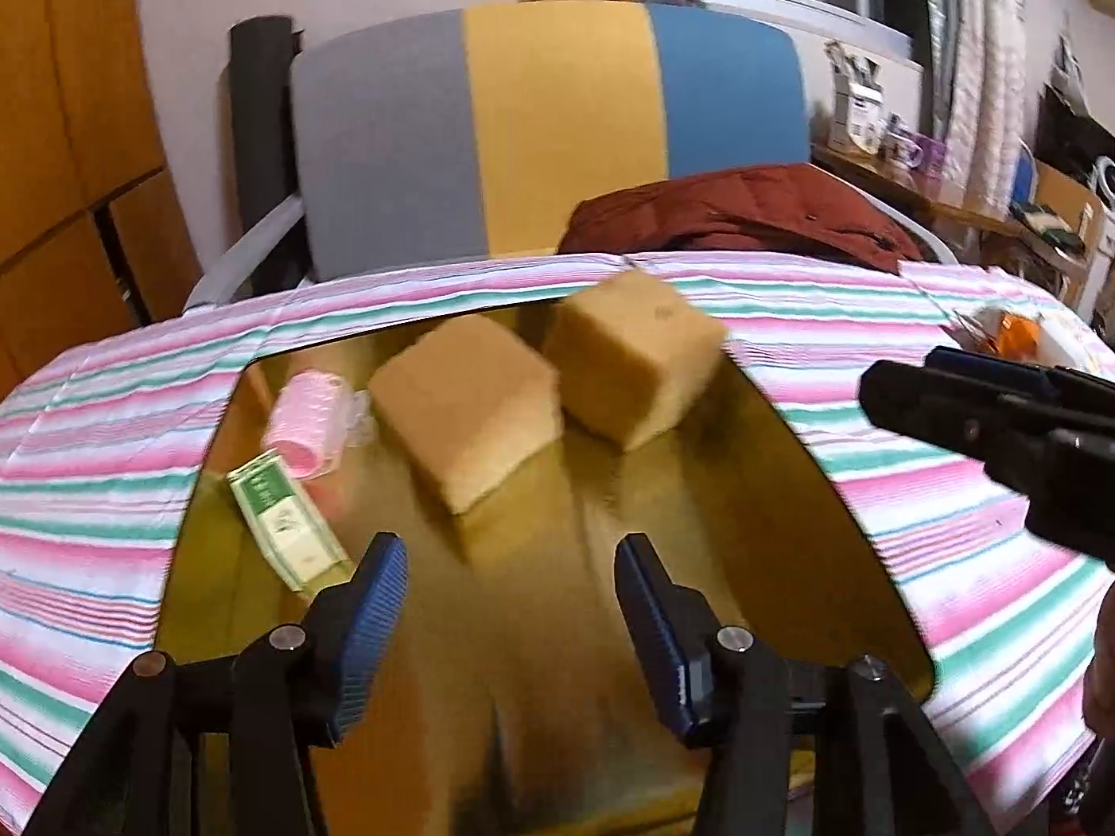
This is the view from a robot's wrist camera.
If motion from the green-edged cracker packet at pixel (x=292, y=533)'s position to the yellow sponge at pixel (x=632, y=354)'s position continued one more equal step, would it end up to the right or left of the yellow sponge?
Right

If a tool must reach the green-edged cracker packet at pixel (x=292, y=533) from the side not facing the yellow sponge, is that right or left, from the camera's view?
Left

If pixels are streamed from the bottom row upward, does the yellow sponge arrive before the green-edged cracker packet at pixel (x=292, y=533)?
No

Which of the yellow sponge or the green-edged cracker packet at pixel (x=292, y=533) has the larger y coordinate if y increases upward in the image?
The yellow sponge

